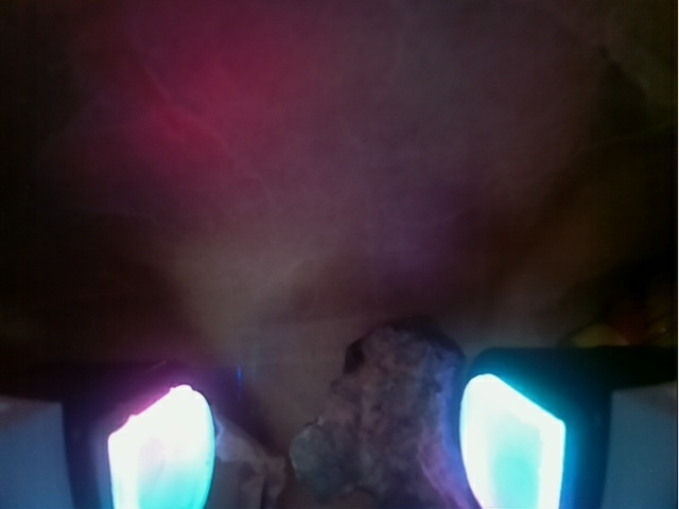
Seen from the camera, the surface at [345, 279] lies at a depth of 82mm.
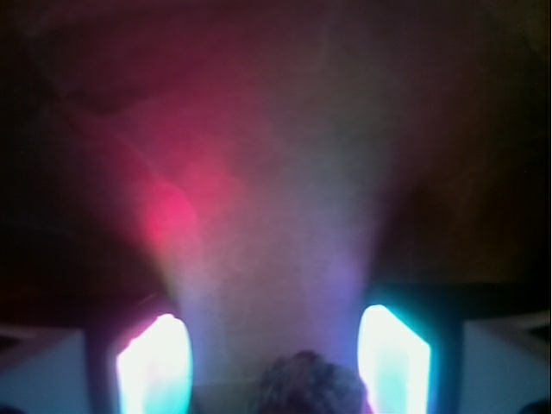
Seen from the camera, the surface at [81, 72] lies at a depth of 76mm.
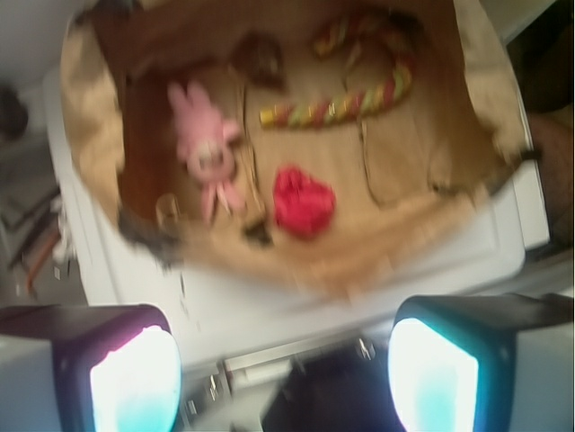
Seen from the camera, the surface at [213, 349] lies at a depth of 274mm.
